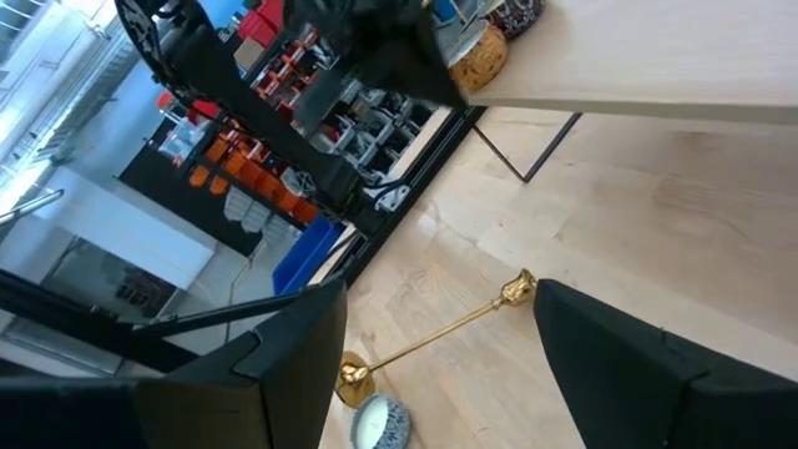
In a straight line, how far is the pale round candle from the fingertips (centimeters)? 33.3 cm
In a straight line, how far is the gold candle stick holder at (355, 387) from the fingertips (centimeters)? 38.7 cm
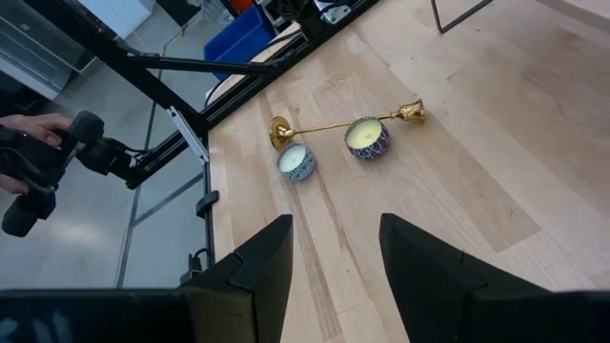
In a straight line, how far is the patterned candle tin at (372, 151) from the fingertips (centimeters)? 33.9 cm
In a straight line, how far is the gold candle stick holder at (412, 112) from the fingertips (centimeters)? 36.3 cm
